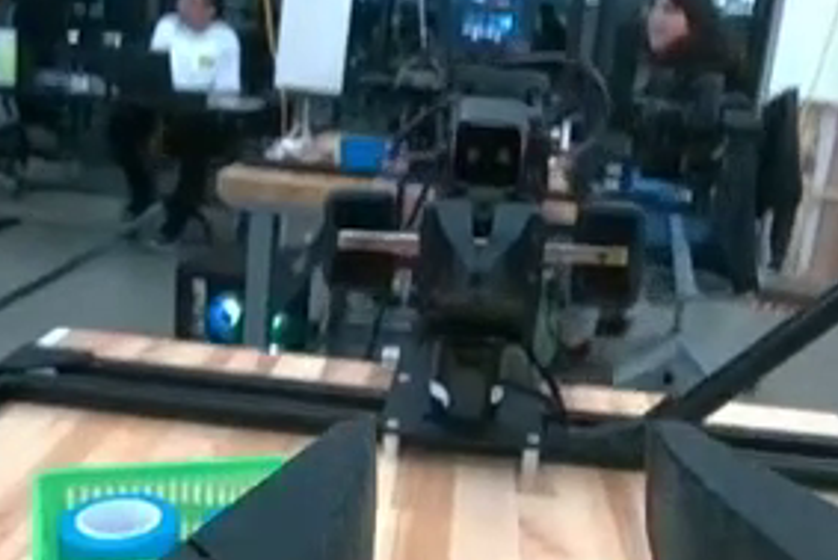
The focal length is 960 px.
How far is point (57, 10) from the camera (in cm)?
510.3
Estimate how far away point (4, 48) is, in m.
4.231
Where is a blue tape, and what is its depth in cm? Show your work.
Pixel: (122, 525)
Endpoints: (61, 534), (179, 524)
Apparent span = √((179 − 61)² + (534 − 524)²) = 118 px
Real span ≈ 5.8 cm
Distance = focal length × real span / apparent span = 960 × 5.8 / 118 = 47.2 cm
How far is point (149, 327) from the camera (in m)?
3.726
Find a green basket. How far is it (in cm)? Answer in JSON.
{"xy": [190, 487], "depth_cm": 55.6}
